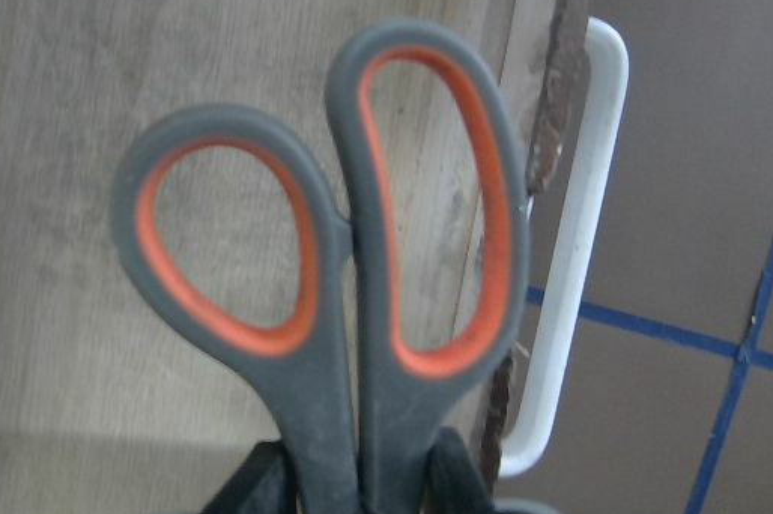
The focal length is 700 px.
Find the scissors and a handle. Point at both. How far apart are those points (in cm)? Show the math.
Scissors: at (360, 496), depth: about 14.4 cm
Handle: at (409, 388), depth: about 14.0 cm
Difference in the image plane: about 2.5 cm
Depth difference = 14.4 - 14.0 = 0.4 cm
Distance = sqrt(difference in the image plane^2 + depth difference^2) = sqrt(2.5^2 + 0.4^2) = 2.5 cm
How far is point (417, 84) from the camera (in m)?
0.268
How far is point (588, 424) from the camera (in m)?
0.413
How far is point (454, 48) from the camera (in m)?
0.138
